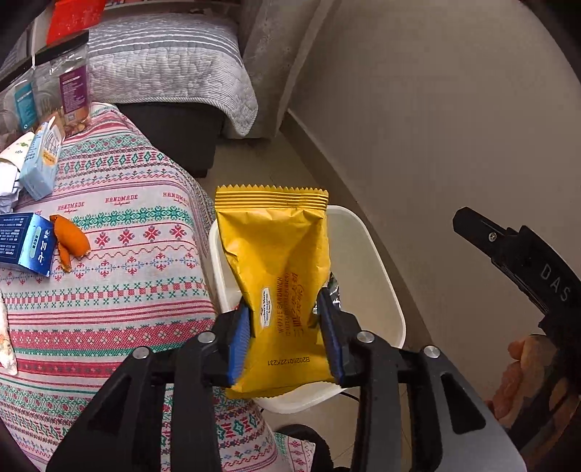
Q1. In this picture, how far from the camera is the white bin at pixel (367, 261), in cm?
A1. About 31.2 centimetres from the camera.

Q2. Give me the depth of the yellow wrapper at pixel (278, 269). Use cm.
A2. About 11.7 centimetres.

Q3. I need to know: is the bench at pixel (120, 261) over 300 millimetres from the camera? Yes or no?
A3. No

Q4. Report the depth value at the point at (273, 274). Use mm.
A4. About 117 millimetres.

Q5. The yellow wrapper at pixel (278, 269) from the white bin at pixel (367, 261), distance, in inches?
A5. Estimated: 9.1 inches.

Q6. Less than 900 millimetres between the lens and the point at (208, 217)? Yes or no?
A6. Yes

